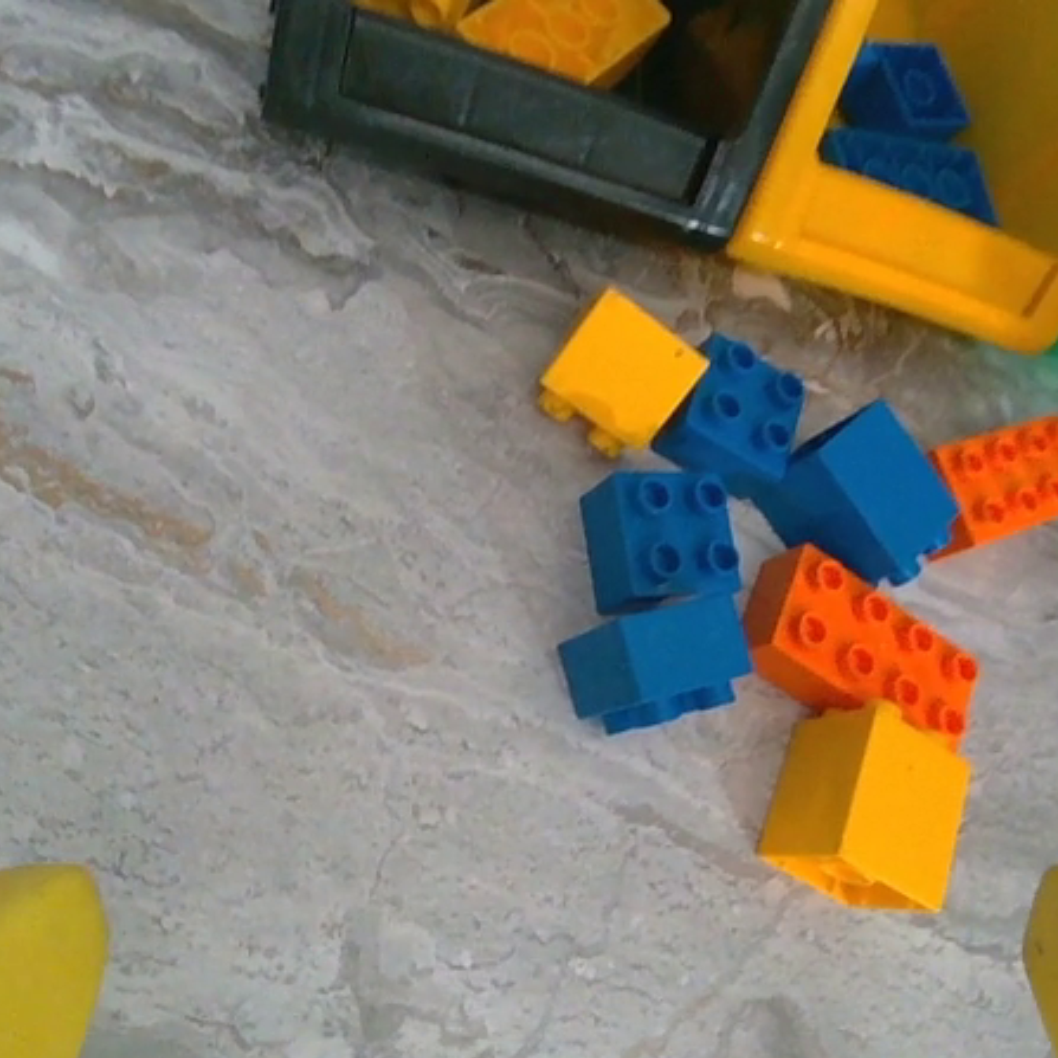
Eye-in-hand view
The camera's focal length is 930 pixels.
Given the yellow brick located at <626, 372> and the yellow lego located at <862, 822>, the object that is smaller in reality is the yellow brick.
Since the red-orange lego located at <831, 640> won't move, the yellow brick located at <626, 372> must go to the right in the image to meet it.
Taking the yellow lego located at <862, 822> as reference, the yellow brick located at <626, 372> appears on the left side in the photo.
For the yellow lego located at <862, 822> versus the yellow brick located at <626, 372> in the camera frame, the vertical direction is down.
